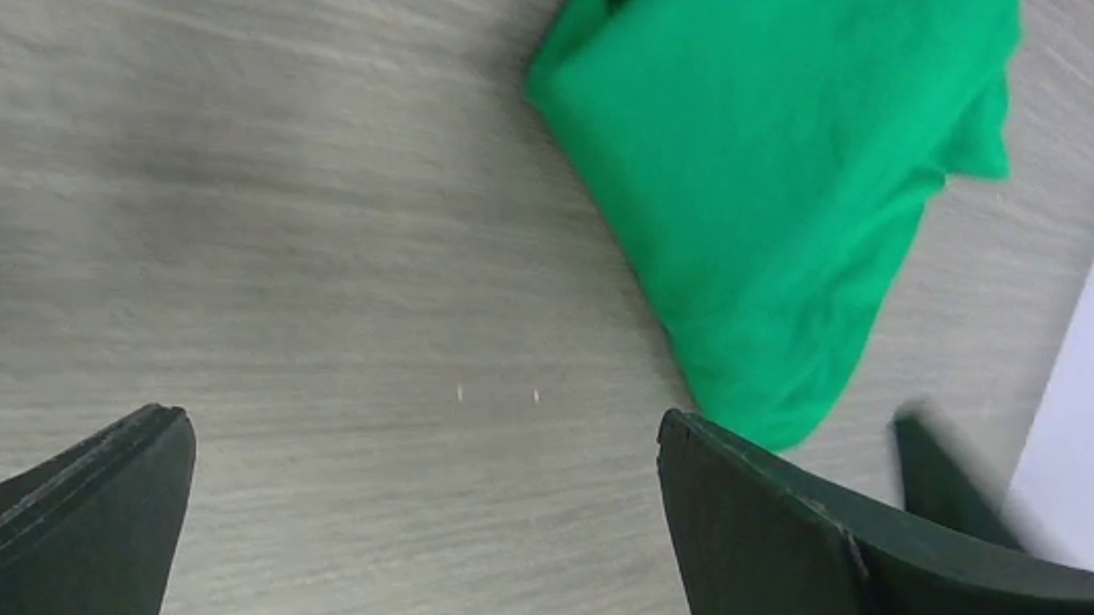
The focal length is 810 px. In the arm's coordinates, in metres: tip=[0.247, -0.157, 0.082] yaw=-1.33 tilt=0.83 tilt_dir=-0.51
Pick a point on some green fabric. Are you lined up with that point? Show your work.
Green fabric: at (773, 65)
Going straight down, the gripper lands at: (256, 331)
Error right in the image: about 0.160 m
Error up in the image: about 0.065 m
Image right, in the arm's axes = (cos(yaw), sin(yaw)) = (cos(-1.33), sin(-1.33)) = (0.238, -0.971)
Image up, in the arm's axes = (-sin(yaw), cos(yaw)) = (0.971, 0.238)
Move = error right * image right + error up * image up = 0.160 * (0.238, -0.971) + 0.065 * (0.971, 0.238) = (0.101, -0.140) m
Target = tip + move = (0.247, -0.157) + (0.101, -0.140) = (0.348, -0.297) m
Length of the move = sqrt(0.101^2 + (-0.140)^2) = 0.173 m
Lined up (within 0.02 m)? 0.173 >= 0.02, so no
